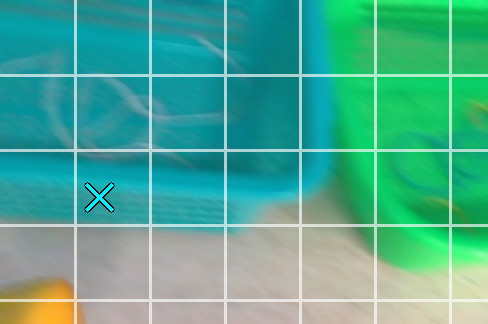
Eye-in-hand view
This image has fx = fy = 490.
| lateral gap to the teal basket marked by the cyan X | left 0.13 m |
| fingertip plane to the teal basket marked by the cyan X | 0.16 m |
